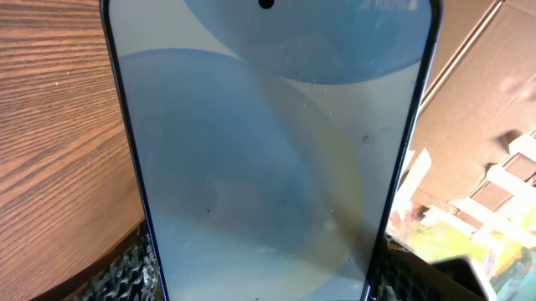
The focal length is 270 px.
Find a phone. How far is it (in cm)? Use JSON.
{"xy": [270, 86], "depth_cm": 6.5}
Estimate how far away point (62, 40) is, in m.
0.153
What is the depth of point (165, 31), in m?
0.061
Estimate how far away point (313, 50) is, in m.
0.061
